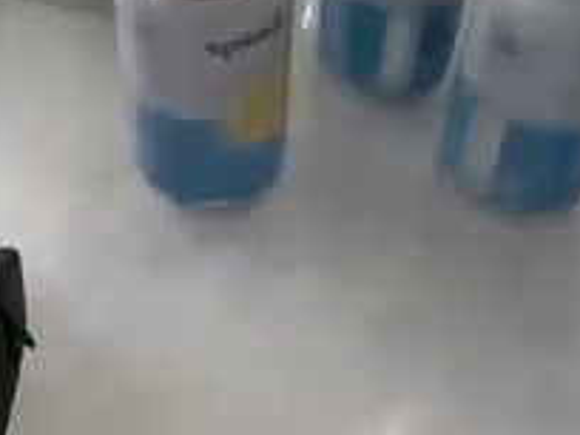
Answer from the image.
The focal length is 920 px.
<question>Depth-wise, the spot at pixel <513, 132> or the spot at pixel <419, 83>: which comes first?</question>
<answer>spot at pixel <513, 132></answer>
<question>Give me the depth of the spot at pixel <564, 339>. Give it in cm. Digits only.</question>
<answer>36.7</answer>
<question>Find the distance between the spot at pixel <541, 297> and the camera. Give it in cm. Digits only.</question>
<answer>37.8</answer>
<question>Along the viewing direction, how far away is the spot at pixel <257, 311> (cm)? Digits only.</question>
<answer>36.9</answer>
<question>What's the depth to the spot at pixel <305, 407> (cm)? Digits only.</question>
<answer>34.5</answer>
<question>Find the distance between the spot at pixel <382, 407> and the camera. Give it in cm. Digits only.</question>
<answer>34.6</answer>
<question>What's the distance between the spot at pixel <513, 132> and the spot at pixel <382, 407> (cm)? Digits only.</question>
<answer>11.6</answer>
